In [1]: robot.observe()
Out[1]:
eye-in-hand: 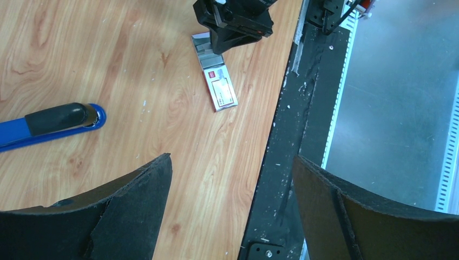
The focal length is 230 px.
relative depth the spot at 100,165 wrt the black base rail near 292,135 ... -0.098m
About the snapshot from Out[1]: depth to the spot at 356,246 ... 0.073m
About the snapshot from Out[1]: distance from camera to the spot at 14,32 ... 0.299m
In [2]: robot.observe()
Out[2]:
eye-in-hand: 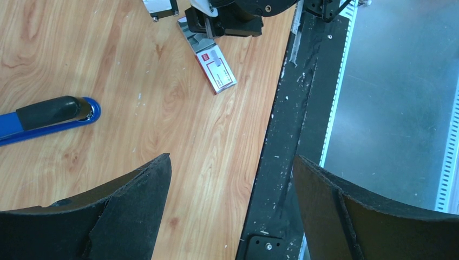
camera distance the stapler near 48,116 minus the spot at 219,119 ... -0.123m
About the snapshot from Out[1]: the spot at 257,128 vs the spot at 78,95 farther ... The spot at 257,128
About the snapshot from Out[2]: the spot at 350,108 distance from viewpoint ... 0.462m
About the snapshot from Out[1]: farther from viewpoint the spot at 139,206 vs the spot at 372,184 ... The spot at 372,184
